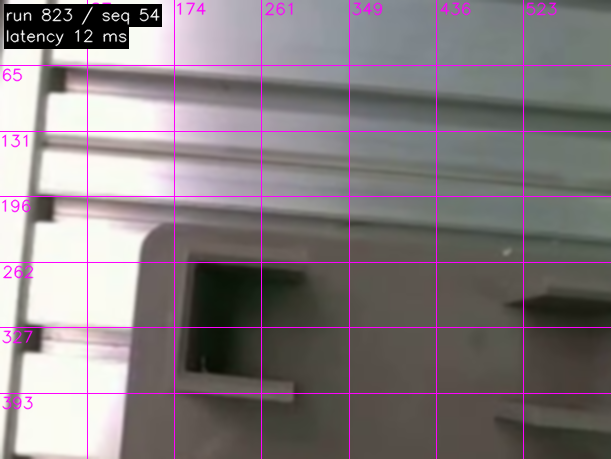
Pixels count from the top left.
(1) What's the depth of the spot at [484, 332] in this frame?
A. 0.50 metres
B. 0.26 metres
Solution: B
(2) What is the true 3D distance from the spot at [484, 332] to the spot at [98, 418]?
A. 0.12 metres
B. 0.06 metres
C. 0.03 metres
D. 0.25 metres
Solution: A
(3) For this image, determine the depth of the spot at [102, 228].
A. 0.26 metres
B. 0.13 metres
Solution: A
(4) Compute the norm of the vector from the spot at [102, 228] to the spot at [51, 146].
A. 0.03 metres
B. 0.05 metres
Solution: A
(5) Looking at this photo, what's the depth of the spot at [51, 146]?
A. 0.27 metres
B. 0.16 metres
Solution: A
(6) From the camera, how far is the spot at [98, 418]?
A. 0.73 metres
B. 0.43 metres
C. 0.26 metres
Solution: C
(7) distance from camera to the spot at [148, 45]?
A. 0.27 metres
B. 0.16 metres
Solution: A
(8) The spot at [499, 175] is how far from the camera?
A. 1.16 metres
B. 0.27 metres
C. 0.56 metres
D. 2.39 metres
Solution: B
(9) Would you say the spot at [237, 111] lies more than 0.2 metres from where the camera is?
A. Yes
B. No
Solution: A
